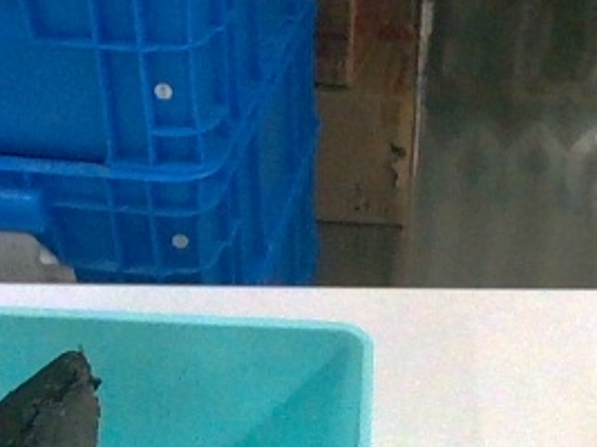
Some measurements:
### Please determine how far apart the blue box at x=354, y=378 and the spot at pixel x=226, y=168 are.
My estimate is 271 millimeters.

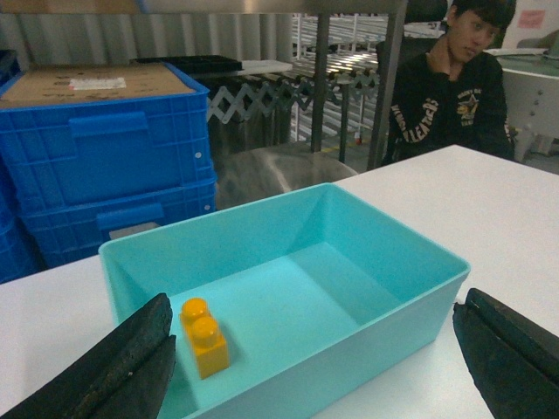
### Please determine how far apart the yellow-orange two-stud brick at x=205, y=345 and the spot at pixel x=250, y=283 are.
My estimate is 148 millimeters.

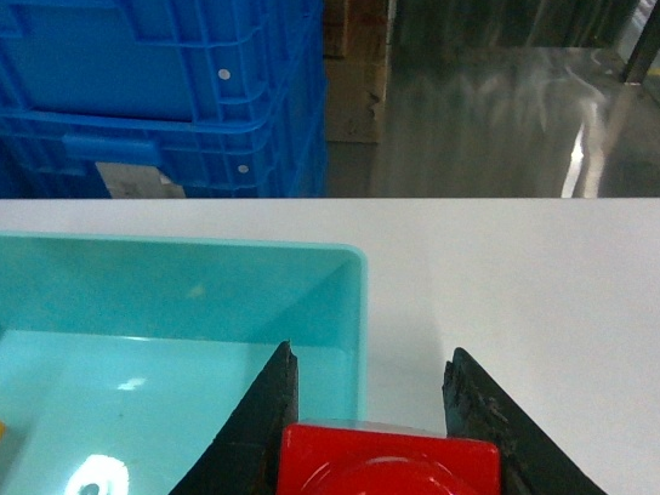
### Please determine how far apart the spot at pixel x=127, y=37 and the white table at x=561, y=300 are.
My estimate is 426 millimeters.

